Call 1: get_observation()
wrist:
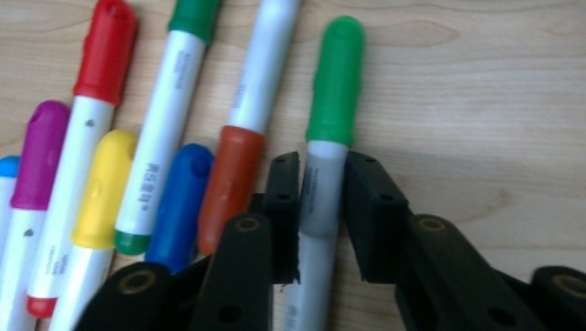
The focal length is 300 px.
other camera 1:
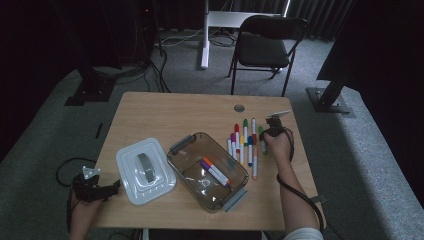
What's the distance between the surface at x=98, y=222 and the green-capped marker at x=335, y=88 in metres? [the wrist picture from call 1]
0.102

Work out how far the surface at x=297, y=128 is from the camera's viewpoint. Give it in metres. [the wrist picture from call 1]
0.119

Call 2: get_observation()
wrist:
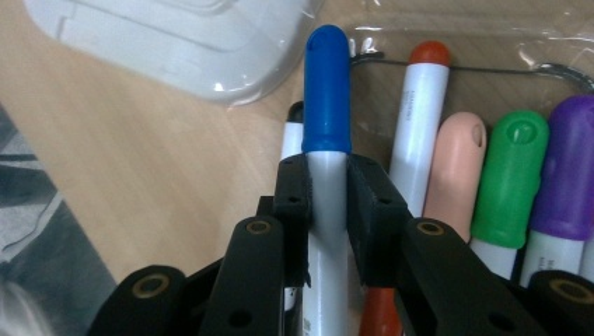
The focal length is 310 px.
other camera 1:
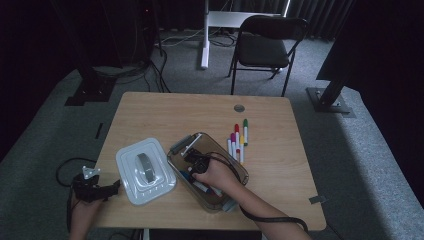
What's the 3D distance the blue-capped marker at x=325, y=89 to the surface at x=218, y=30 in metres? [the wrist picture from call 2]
0.077

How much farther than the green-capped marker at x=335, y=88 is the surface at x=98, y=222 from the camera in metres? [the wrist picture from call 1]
0.023

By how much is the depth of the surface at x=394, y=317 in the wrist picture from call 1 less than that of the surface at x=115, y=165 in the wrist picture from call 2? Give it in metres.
0.071

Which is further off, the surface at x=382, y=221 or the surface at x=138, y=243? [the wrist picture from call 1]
surface at x=138, y=243

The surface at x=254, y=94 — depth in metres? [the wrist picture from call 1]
0.109

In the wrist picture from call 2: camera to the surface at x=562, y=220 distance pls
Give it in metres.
0.100

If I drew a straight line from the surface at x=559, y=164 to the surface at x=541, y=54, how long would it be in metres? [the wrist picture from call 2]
0.046

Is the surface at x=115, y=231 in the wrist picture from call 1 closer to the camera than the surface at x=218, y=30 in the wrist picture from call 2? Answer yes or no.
Yes

